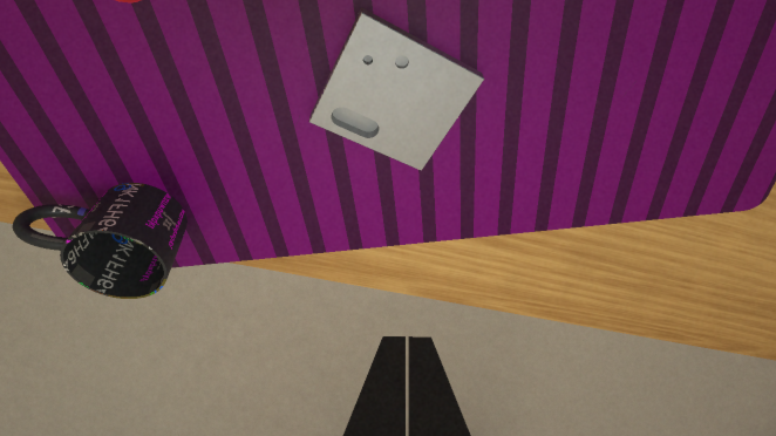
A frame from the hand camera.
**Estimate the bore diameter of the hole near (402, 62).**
1 centimeter.

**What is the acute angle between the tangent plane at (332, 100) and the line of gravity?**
90 deg.

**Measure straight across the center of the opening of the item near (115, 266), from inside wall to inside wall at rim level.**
7 centimeters.

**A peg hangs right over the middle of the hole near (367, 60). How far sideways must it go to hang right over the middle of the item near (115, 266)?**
23 centimeters.

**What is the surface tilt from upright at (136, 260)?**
3 deg.

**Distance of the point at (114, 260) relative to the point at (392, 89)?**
27 centimeters.

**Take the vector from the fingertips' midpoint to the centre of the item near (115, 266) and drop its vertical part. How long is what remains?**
24 centimeters.

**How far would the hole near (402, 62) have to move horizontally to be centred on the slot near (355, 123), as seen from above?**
6 centimeters.

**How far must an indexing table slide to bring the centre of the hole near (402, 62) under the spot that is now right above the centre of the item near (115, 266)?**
25 centimeters.

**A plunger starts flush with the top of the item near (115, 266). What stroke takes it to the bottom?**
6 centimeters.

